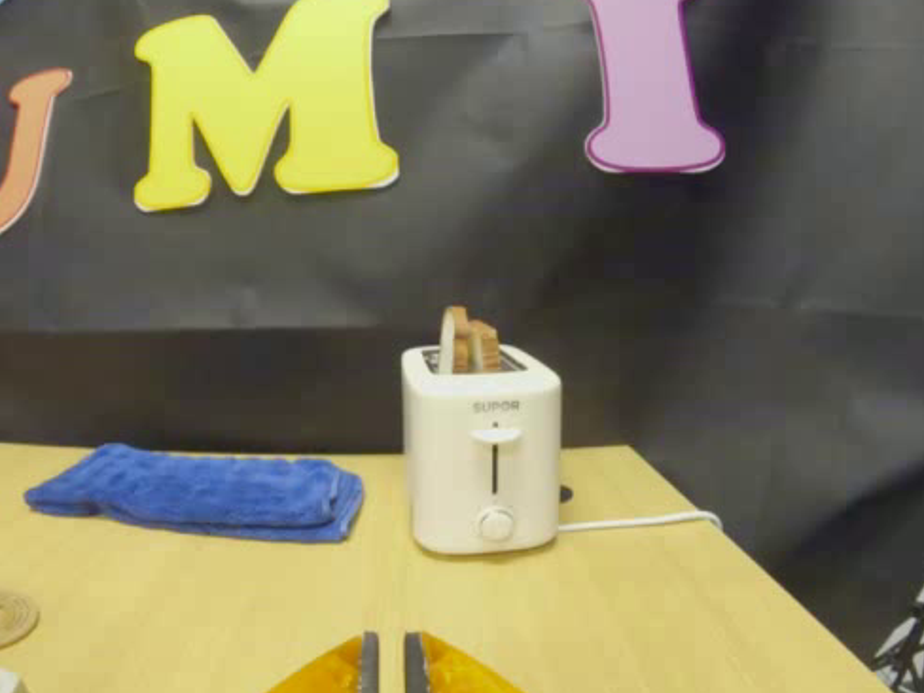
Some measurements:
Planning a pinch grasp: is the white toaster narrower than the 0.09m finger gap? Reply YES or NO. NO
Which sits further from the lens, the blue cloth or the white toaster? the blue cloth
